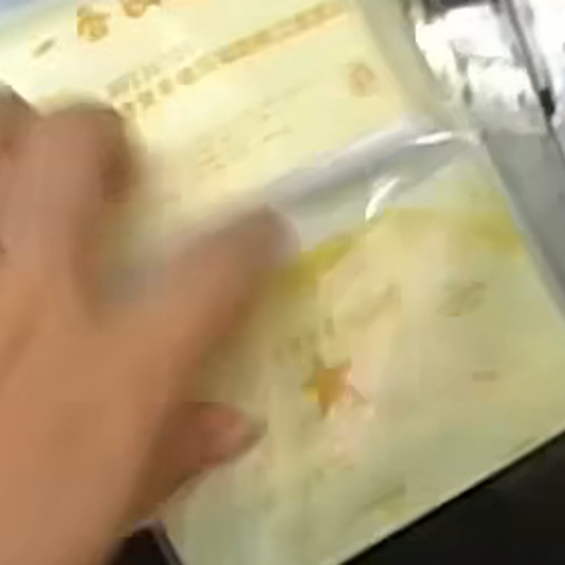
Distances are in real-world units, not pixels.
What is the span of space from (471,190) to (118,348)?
11.5cm

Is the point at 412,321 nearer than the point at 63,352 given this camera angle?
No

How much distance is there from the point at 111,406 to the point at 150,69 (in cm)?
10.0

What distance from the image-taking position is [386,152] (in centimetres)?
33.2

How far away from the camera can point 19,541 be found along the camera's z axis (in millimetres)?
244

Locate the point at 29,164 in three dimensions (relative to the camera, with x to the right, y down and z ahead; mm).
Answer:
(-54, -25, 268)

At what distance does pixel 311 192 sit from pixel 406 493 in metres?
0.079

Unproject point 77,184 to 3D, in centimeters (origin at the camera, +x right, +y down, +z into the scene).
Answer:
(-4.4, -2.1, 27.0)

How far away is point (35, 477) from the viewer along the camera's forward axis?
24.8cm

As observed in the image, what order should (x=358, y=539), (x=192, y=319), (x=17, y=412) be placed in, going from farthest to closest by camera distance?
1. (x=358, y=539)
2. (x=192, y=319)
3. (x=17, y=412)

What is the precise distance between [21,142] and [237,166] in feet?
0.216

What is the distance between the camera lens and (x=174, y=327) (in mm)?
274

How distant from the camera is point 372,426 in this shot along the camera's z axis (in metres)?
0.325

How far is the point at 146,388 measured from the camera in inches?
10.38

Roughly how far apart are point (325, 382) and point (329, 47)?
0.085m

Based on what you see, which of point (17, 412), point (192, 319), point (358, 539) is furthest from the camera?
point (358, 539)

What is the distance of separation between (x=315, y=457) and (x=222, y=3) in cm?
11.7

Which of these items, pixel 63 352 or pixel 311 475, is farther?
pixel 311 475

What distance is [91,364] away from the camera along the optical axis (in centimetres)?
25.9

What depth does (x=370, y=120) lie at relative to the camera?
329mm

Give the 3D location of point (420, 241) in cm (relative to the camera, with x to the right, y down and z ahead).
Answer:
(3.5, -1.1, 33.1)

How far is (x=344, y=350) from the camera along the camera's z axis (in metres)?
0.326

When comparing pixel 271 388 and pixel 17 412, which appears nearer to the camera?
pixel 17 412
